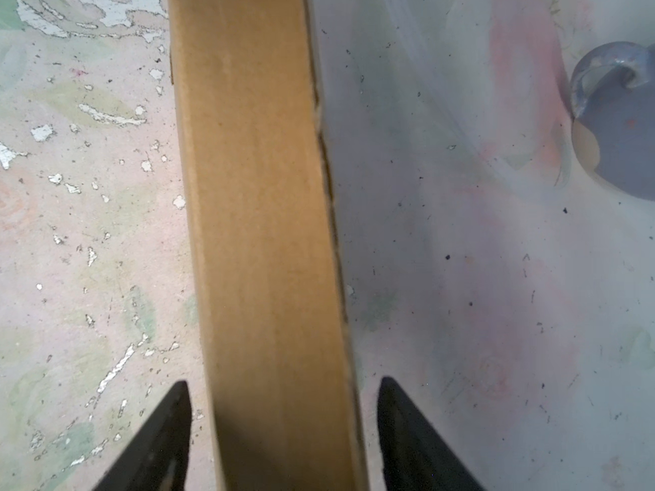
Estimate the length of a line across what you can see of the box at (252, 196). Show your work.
True size ≈ 3.8 cm
Edges: (187, 204), (329, 187)
Size in the image = sqrt((329 - 187)^2 + (204 - 187)^2) = 143 px
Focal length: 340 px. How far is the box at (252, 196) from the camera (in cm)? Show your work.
Distance = focal length * true size / size in the image = 340 * 3.8 / 143 = 9.0 cm
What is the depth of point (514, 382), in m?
0.279
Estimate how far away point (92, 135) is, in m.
0.219
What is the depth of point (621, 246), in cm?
30.7
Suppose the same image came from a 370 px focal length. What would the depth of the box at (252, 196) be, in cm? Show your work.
Distance = focal length * true size / size in the image = 370 * 3.8 / 143 = 9.8 cm
